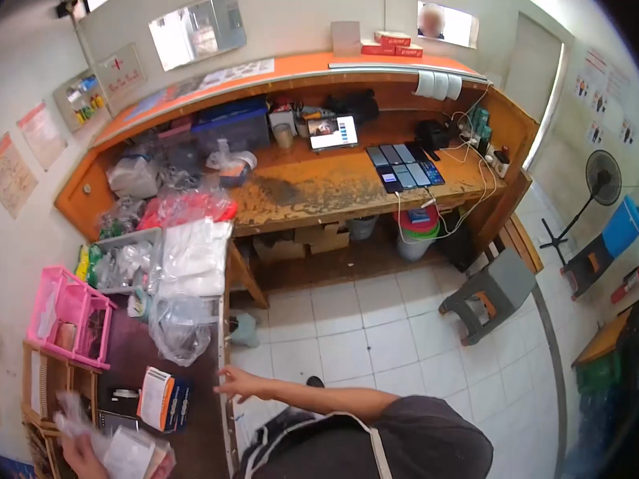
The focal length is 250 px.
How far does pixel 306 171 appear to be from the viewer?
112.1 centimetres

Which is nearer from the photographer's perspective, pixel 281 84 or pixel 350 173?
pixel 281 84

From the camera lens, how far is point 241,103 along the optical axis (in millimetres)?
1065

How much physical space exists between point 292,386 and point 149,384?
44.6cm

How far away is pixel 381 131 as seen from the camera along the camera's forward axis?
4.098 feet

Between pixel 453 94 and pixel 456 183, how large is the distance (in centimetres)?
46.1

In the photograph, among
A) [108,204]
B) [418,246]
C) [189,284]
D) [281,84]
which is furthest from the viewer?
[418,246]

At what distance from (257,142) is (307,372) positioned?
138.3cm

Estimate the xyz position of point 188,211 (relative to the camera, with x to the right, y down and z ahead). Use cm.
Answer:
(-56.3, -11.9, 94.6)

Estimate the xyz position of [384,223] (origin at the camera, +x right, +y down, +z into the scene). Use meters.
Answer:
(0.448, -0.109, 1.656)

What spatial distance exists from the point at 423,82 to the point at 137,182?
4.990 feet

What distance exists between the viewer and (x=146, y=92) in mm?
1029

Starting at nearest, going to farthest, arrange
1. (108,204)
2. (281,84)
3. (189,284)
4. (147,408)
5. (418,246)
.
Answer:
(147,408)
(189,284)
(281,84)
(108,204)
(418,246)

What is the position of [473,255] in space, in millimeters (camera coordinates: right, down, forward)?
(1106, 114, 1500)

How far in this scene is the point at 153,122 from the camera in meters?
0.818

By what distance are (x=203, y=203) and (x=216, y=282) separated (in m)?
0.405

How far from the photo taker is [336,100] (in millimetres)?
1246

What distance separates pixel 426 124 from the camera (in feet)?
3.983

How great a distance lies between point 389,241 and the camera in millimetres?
1663

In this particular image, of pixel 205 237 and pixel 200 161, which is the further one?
pixel 200 161

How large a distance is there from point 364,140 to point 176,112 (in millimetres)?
954

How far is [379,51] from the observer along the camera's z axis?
1.001 metres

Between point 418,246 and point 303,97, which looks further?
point 418,246
